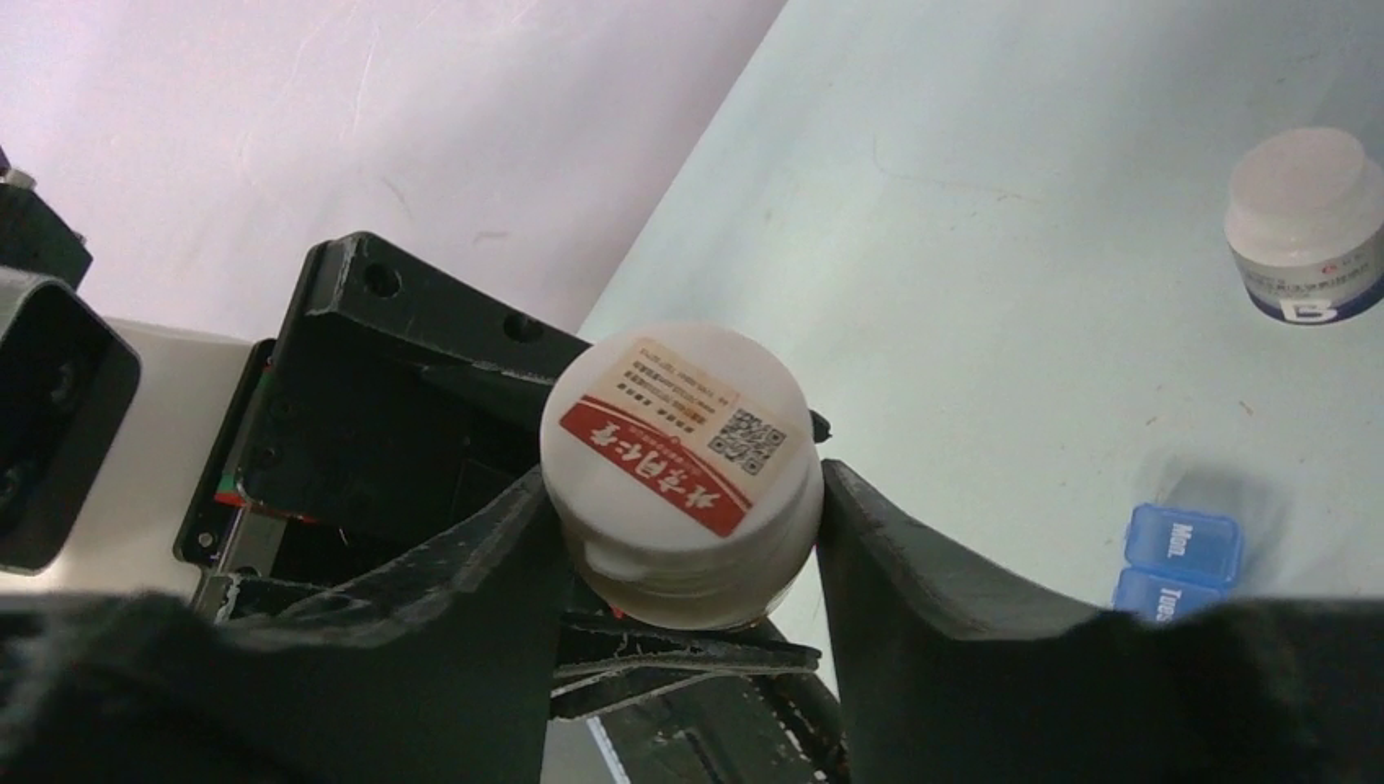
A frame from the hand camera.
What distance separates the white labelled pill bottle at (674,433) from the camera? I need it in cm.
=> 10.2 cm
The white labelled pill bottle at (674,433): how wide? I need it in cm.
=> 3.8 cm
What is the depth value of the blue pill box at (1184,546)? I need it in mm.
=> 295 mm
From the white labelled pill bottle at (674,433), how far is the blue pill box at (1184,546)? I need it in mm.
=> 291 mm
